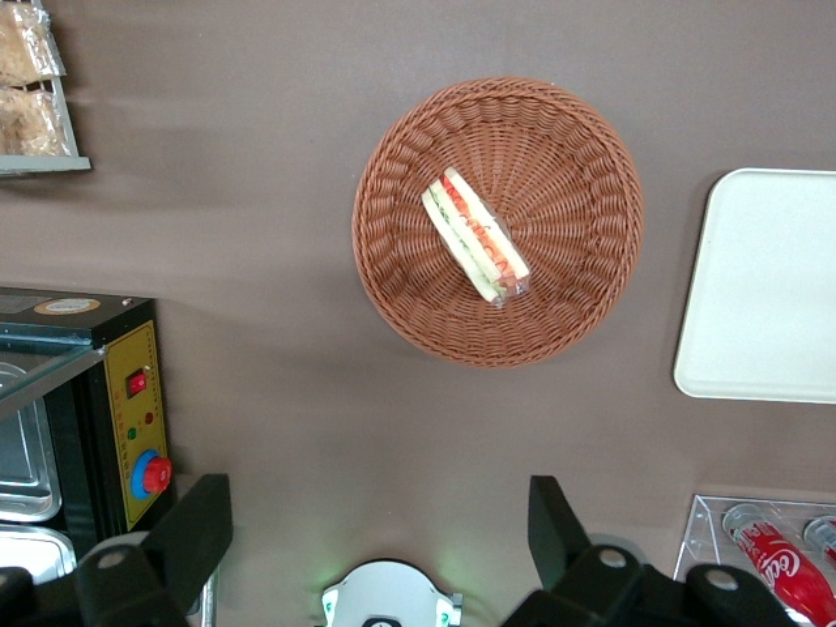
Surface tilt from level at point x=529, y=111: 63 deg
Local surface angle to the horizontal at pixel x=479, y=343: 55 deg
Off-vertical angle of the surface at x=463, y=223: 46 deg
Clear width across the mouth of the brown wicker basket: 27 cm
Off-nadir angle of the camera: 17 deg
